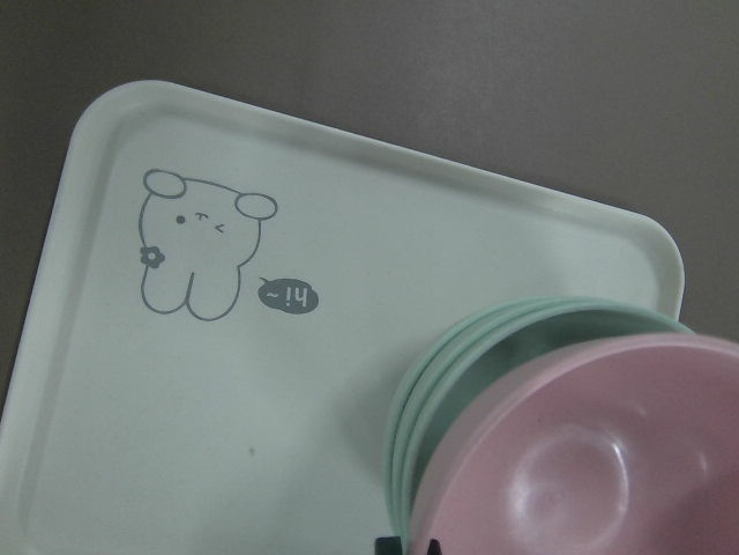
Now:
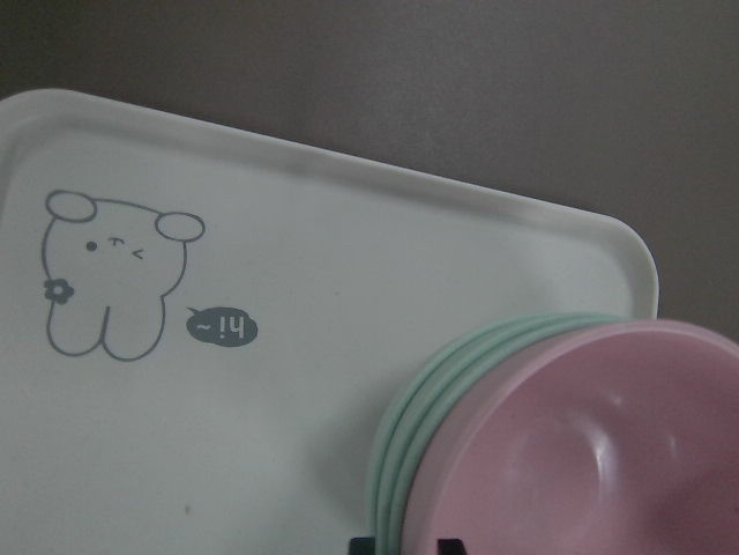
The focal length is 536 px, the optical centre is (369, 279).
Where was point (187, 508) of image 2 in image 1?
[252, 449]
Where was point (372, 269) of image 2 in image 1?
[421, 252]
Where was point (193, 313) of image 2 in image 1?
[264, 283]
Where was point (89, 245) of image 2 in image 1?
[179, 219]
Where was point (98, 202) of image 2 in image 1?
[188, 181]
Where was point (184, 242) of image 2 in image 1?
[259, 219]
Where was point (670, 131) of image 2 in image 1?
[708, 135]
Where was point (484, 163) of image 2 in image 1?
[529, 159]
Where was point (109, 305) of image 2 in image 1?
[193, 272]
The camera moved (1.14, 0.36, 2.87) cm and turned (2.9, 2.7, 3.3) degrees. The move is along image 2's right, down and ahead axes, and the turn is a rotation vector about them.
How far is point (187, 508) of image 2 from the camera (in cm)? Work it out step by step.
In image 1: (252, 449)
Lens distortion: small
Without the rotation = (252, 449) rotated by (-2.9, -2.7, -3.3) degrees = (234, 489)
Shift in x = 234 - 187 = 47 px
Pixels from centre = 234 - 369 = -135 px
Depth = (focal length · move right - pixels from centre · move ahead) / shift = (536 · 1.14 - (-135) · 2.87) / 47 = (611.04 - (-387.45)) / 47 = 998.49 / 47 = 21.2 cm
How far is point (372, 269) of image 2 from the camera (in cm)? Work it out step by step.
In image 1: (421, 252)
Lens distortion: small
Without the rotation = (421, 252) rotated by (-2.9, -2.7, -3.3) degrees = (395, 277)
Shift in x = 395 - 372 = 23 px
Pixels from centre = 395 - 369 = 26 px
Depth = (focal length · move right - pixels from centre · move ahead) / shift = (536 · 1.14 - 26 · 2.87) / 23 = (611.04 - 74.62) / 23 = 536.42 / 23 = 23.3 cm
